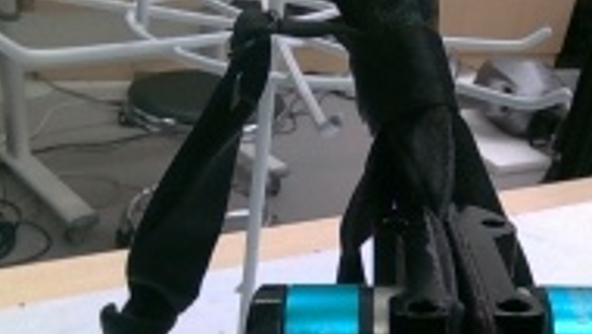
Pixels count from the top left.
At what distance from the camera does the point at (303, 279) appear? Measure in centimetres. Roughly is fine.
Around 46cm.

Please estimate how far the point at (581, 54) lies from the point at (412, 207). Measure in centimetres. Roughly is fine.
Around 371cm.

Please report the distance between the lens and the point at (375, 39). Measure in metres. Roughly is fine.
Around 0.11m.

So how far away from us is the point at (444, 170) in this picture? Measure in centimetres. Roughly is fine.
Around 11cm.

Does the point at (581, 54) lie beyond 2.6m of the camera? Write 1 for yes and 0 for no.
1

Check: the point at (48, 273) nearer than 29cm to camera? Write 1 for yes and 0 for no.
0

